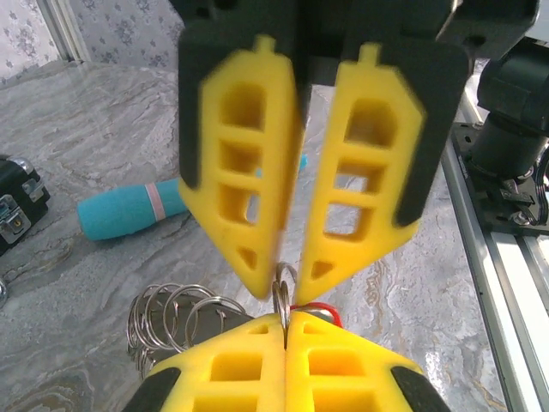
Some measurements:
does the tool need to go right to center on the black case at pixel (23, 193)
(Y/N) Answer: N
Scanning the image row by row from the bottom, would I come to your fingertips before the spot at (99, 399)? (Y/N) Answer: N.
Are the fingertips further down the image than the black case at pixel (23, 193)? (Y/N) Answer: Y.
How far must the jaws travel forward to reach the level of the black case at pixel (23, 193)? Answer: Roughly 0.211 m.
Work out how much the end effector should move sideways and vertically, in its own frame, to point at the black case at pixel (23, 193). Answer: 0.240 m left and 0.050 m down.
